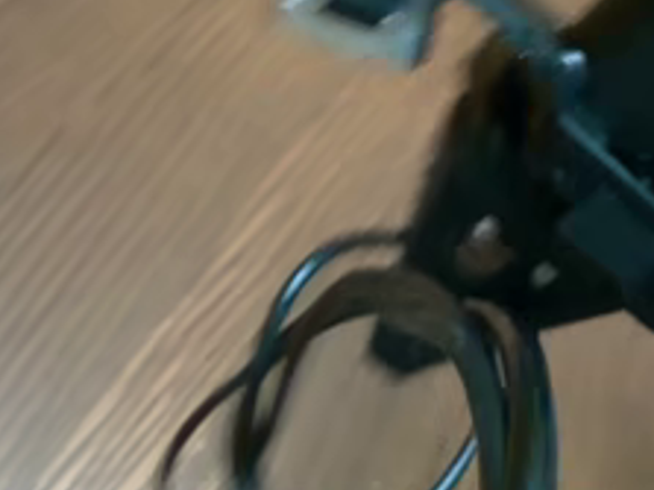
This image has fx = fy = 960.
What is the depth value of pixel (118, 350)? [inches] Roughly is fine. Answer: About 21 inches
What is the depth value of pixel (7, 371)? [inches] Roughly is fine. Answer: About 20 inches
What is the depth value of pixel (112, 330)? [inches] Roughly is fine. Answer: About 21 inches
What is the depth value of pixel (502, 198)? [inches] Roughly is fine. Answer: About 10 inches
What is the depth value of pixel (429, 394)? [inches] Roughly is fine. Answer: About 21 inches
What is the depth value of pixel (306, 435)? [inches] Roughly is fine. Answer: About 20 inches
